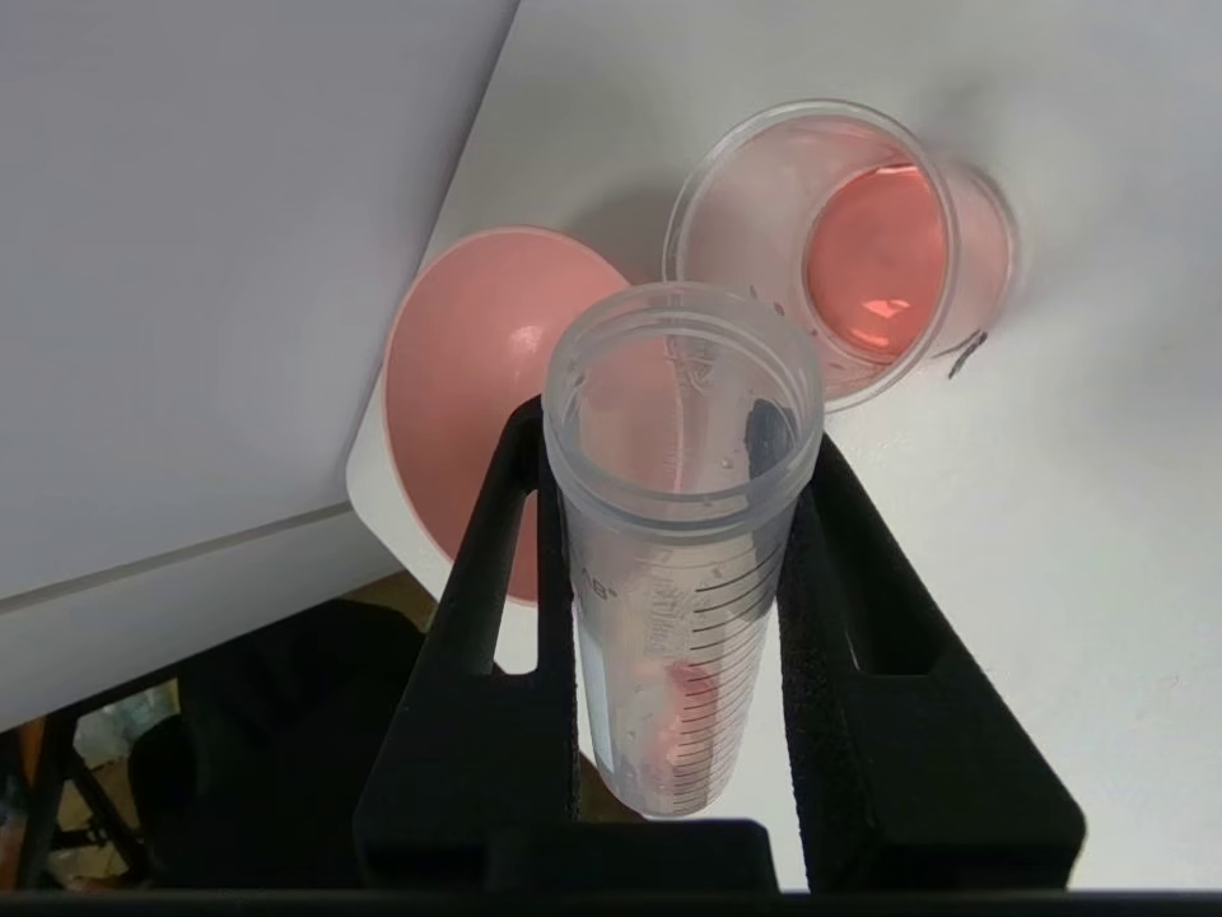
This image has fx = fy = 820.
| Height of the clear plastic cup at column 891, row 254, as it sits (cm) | 10.6 |
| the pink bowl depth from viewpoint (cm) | 36.2 |
